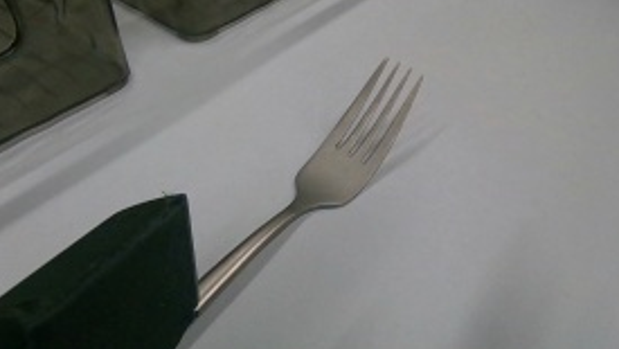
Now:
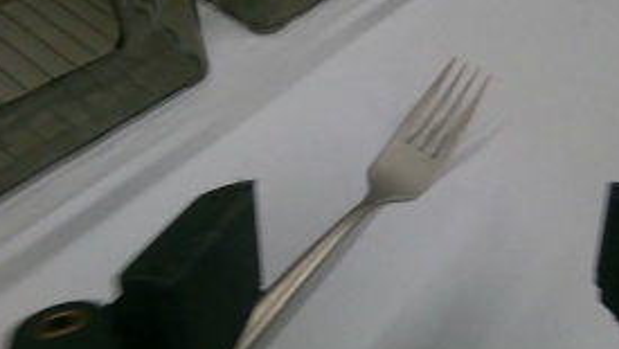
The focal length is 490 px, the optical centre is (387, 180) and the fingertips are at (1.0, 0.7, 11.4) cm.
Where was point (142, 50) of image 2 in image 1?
[50, 52]
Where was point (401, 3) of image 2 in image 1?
[340, 12]
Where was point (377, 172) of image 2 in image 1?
[304, 178]
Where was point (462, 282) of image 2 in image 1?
[391, 291]
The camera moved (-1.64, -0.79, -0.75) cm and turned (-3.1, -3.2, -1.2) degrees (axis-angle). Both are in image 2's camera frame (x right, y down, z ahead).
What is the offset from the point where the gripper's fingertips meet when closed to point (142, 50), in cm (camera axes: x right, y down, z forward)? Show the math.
In image 1: (50, 52)
Lens distortion: small
With the camera's turn undone = (50, 52) rotated by (3.1, 3.2, 1.2) degrees = (87, 22)
Shift in x = 87 − 142 = -55 px
Pixels from centre = 87 − 387 = -300 px
Depth = (focal length × move right − pixels from centre × move ahead) ÷ shift = (490 × (-1.64) − (-300) × (-0.75)) ÷ (-55) = (-803.6 − 225) ÷ (-55) = -1028.6 ÷ (-55) = 18.7 cm
Right of the camera = (x − centre x) × depth ÷ focal length = (142 − 387) × 18.7 ÷ 490 = -9.3 cm
Down from the camera = (y − centre y) × depth ÷ focal length = (50 − 180) × 18.7 ÷ 490 = -5.0 cm
Offset = (right, down, depth) − fingertips = (-9.3, -5.0, 18.7) − (1.0, 0.7, 11.4) = (-10.3, -5.7, 7.3) cm
Between the fingers? no
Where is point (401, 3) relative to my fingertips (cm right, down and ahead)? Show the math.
In image 1: (340, 12)
Lens distortion: small
With the camera's turn undone = (340, 12) rotated by (3.1, 3.2, 1.2) degrees = (371, -18)
Shift in x = 371 − 401 = -30 px
Pixels from centre = 371 − 387 = -16 px
Depth = (focal length × move right − pixels from centre × move ahead) ÷ shift = (490 × (-1.64) − (-16) × (-0.75)) ÷ (-30) = (-803.6 − 12) ÷ (-30) = -815.6 ÷ (-30) = 27.2 cm
Right of the camera = (x − centre x) × depth ÷ focal length = (401 − 387) × 27.2 ÷ 490 = 0.8 cm
Down from the camera = (y − centre y) × depth ÷ focal length = (3 − 180) × 27.2 ÷ 490 = -9.8 cm
Offset = (right, down, depth) − fingertips = (0.8, -9.8, 27.2) − (1.0, 0.7, 11.4) = (-0.2, -10.5, 15.8) cm
Between the fingers? no
